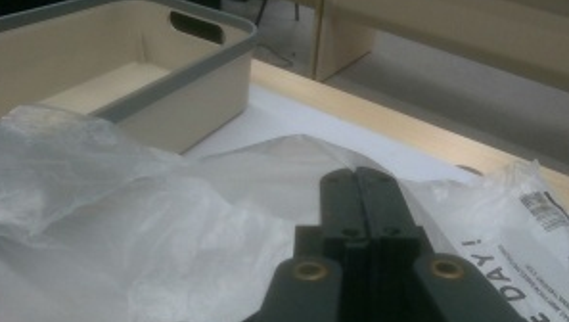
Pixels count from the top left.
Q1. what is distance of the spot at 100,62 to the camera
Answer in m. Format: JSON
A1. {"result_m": 0.502}

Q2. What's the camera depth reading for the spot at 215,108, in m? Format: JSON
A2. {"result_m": 0.416}

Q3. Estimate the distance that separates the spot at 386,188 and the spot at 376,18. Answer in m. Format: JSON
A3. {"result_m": 1.709}

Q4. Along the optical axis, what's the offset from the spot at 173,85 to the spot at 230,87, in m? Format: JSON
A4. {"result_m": 0.076}

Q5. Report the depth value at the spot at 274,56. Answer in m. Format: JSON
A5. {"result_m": 2.251}

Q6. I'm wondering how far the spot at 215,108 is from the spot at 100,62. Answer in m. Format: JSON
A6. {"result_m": 0.180}

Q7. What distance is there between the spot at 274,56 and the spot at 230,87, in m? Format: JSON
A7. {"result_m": 1.892}

